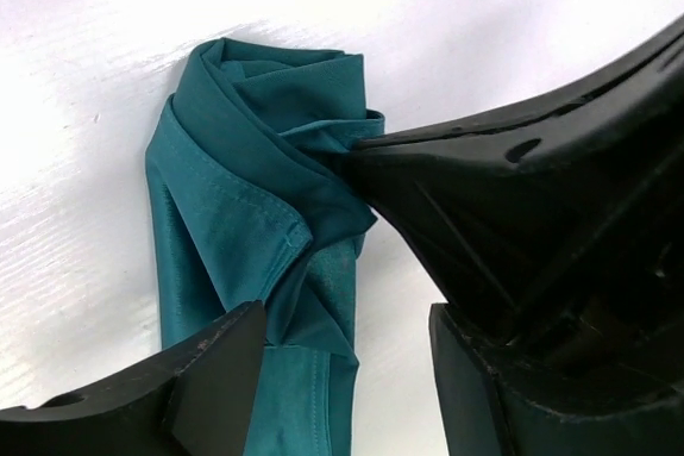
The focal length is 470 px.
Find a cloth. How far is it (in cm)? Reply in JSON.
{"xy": [255, 223], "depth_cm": 15.9}
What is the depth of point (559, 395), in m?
0.07
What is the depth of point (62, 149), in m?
0.16
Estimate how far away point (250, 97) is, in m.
0.16
